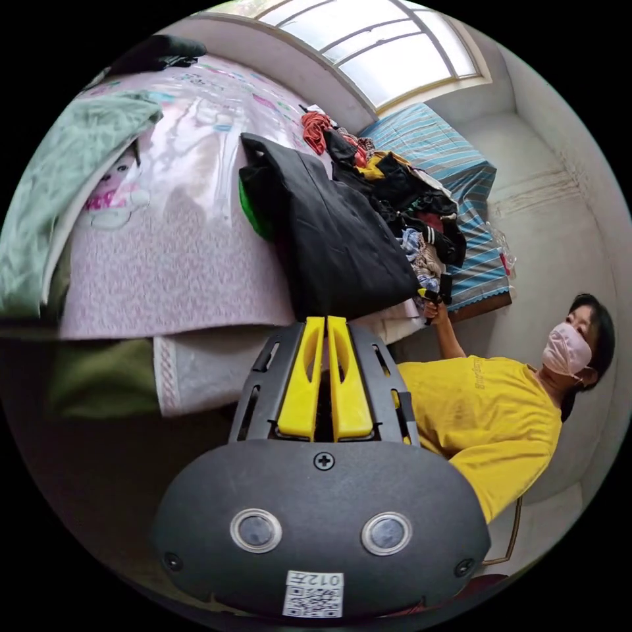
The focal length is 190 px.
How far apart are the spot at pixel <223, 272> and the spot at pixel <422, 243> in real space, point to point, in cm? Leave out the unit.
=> 108.0
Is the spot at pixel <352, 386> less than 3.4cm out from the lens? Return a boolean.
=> False
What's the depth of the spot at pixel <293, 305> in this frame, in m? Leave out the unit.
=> 0.264
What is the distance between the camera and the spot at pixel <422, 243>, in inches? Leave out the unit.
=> 35.7
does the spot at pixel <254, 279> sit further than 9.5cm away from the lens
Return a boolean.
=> True
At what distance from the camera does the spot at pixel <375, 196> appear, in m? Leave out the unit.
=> 1.026
